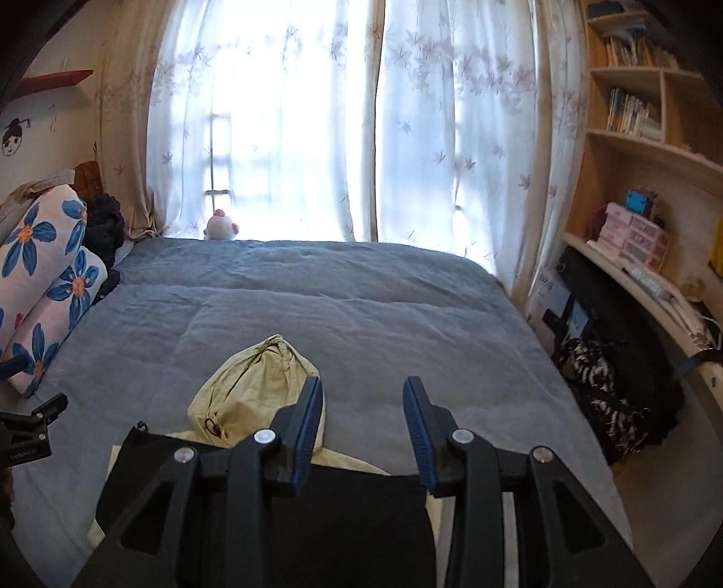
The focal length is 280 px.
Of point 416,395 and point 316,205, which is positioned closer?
point 416,395

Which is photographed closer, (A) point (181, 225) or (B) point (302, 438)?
(B) point (302, 438)

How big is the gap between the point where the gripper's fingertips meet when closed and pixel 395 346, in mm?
538

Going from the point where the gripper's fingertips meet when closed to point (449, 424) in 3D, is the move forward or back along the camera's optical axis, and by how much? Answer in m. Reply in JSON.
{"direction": "back", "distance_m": 0.047}

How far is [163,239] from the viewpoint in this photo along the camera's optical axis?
1061 millimetres

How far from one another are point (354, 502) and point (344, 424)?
161 millimetres

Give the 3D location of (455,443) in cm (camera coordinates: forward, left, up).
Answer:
(7.0, -2.7, -3.8)

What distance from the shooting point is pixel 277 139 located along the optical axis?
945mm

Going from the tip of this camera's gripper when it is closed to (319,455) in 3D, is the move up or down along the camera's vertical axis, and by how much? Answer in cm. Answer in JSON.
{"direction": "down", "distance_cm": 20.8}

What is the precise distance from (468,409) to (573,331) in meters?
0.712

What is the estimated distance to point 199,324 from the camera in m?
0.652

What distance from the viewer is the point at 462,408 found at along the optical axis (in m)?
0.526

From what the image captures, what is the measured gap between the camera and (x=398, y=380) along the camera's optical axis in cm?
58.0

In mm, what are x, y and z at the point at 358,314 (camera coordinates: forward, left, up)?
(749, 12, -8)

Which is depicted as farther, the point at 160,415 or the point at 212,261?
the point at 212,261

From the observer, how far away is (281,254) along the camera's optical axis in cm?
101.2

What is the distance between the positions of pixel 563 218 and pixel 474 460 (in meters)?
1.270

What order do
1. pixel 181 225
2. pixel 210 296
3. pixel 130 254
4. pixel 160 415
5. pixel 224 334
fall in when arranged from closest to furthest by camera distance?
1. pixel 160 415
2. pixel 224 334
3. pixel 210 296
4. pixel 130 254
5. pixel 181 225

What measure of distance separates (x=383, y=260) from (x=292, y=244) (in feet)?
1.287

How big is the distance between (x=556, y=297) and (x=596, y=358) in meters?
0.364

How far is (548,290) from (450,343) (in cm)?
74.6

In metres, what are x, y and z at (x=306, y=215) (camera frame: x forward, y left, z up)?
(1.128, 0.245, 0.417)

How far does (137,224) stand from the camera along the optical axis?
1.004 meters

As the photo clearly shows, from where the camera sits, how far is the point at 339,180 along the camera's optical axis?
101.4cm

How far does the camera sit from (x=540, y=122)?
73.2 cm

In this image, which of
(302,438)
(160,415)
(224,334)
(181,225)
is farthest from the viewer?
(181,225)

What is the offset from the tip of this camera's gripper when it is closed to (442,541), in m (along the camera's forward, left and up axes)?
(0.177, -0.124, -0.325)
